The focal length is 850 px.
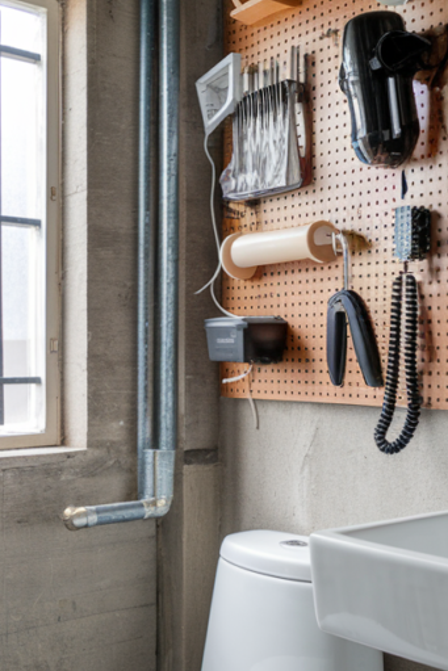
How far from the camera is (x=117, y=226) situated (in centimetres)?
218

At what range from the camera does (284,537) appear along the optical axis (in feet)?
6.14

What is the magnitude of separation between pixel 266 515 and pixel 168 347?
0.49 meters

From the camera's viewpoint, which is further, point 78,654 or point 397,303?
point 78,654

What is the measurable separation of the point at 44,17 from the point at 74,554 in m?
1.33

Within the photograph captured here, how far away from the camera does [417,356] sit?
169cm

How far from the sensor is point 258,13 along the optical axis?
6.92 feet

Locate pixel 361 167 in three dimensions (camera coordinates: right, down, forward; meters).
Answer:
(0.30, -0.36, 1.85)

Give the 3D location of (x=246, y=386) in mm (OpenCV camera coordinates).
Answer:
(56, 130, 2131)

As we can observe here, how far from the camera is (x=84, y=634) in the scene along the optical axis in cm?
208

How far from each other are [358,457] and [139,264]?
76cm

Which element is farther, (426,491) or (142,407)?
(142,407)

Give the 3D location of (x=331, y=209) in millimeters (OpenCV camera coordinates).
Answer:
(240, -277, 1921)

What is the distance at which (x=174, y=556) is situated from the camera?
216cm

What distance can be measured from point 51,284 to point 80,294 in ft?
0.30

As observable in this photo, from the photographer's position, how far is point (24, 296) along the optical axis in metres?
2.19

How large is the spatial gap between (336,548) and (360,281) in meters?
0.75

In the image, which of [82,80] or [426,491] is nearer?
[426,491]

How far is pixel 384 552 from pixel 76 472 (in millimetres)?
1091

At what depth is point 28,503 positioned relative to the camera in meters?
2.00

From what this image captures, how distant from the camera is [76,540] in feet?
6.79
